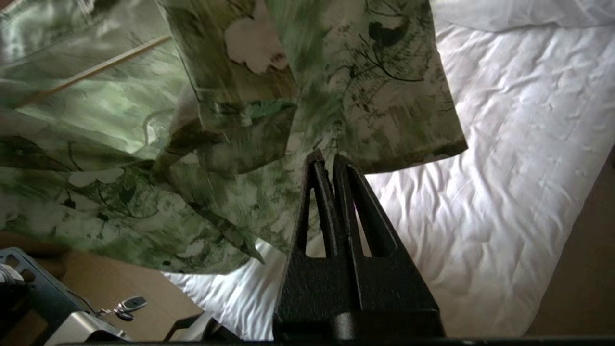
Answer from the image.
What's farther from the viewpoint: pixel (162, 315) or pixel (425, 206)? pixel (162, 315)
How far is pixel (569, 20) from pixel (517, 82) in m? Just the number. 0.211
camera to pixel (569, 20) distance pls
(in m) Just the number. 0.804
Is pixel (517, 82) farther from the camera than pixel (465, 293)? Yep.
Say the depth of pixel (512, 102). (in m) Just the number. 0.786
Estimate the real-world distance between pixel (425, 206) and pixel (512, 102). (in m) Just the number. 0.360
